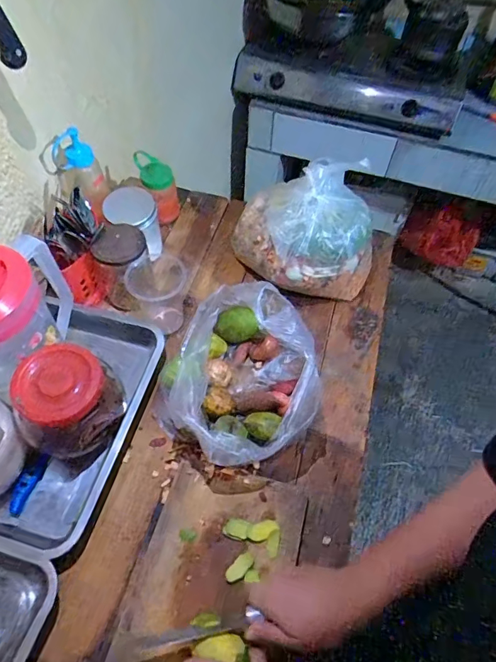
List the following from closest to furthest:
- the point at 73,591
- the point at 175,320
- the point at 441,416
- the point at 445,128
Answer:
the point at 73,591 → the point at 175,320 → the point at 445,128 → the point at 441,416

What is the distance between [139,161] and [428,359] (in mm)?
1242

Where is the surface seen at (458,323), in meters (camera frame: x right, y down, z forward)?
(0.824, -0.031, 1.727)

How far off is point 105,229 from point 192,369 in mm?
261

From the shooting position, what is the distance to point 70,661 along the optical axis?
0.485 meters

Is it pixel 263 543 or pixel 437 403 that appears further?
pixel 437 403

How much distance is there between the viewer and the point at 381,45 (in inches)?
52.21

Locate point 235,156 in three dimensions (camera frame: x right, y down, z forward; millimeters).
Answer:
(-50, -672, 1698)

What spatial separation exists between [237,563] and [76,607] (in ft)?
0.632

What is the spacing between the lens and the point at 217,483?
59.2 cm

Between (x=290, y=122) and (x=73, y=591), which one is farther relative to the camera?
(x=290, y=122)

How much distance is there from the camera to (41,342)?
55.5 cm

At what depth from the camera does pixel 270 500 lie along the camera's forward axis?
58.2cm

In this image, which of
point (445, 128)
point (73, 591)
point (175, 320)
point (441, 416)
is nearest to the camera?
point (73, 591)

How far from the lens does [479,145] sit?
137.1cm

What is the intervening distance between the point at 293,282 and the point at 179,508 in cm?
38.0

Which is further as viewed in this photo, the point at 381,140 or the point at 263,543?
the point at 381,140

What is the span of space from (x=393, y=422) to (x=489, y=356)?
0.506 m

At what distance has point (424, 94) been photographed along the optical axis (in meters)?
1.326

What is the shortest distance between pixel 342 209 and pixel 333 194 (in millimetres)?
31

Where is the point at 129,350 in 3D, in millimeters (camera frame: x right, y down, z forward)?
(-191, 31, 715)

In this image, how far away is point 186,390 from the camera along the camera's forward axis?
1.917ft

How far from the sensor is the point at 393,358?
1582 mm
